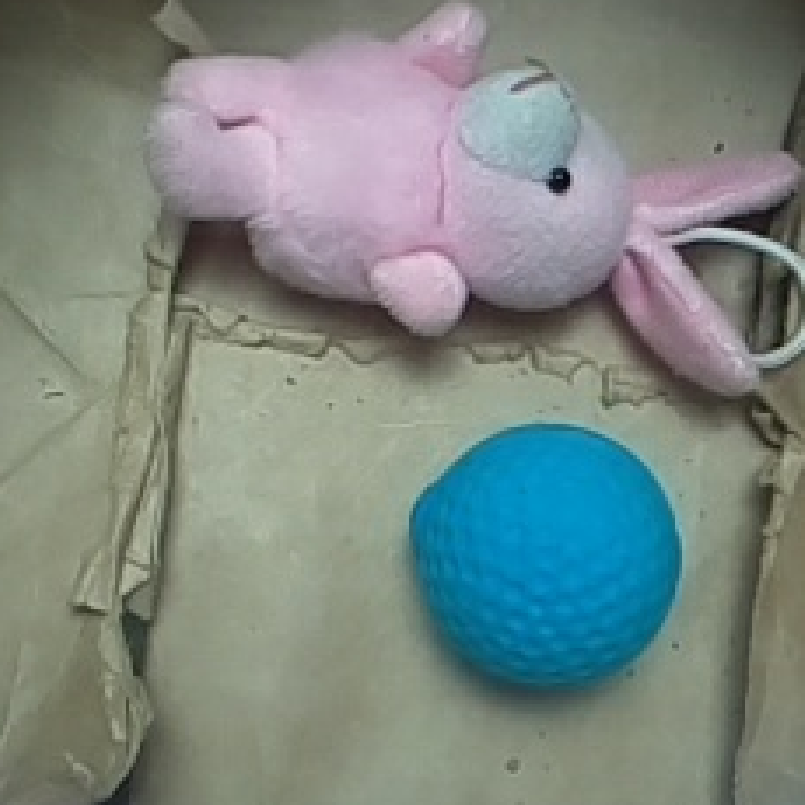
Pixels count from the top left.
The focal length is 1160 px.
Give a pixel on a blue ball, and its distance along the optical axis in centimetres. (551, 554), 17.4 centimetres
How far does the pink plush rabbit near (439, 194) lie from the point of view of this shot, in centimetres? 18.0 centimetres
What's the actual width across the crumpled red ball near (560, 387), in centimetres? not found
